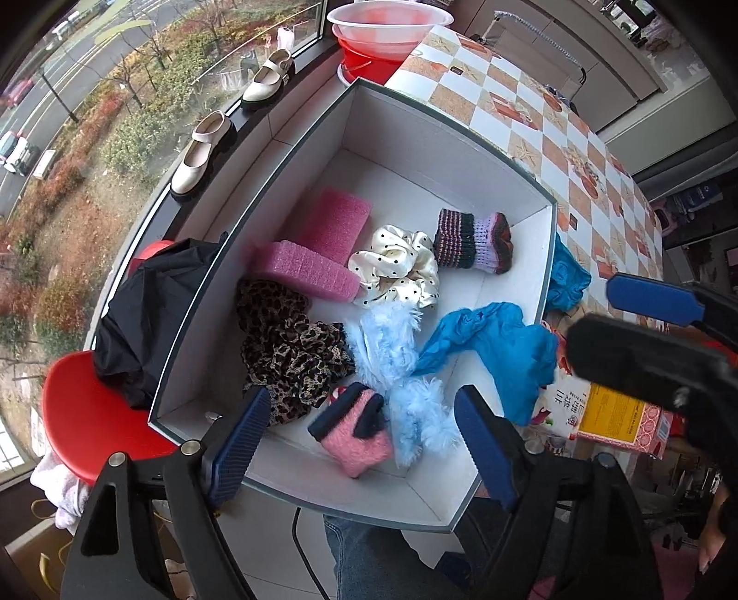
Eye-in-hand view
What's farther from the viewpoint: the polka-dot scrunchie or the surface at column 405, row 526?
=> polka-dot scrunchie
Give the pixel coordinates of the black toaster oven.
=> No black toaster oven visible.
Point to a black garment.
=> column 148, row 314
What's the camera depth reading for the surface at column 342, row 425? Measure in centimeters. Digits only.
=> 18.8
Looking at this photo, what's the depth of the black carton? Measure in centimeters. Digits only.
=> Can't see any black carton.
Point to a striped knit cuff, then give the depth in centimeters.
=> column 480, row 238, 22.6 centimeters
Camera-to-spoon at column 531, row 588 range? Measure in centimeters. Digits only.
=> No spoon visible.
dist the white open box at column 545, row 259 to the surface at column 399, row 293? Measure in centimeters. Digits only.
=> 12.6
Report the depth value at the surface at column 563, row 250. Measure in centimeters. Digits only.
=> 24.7
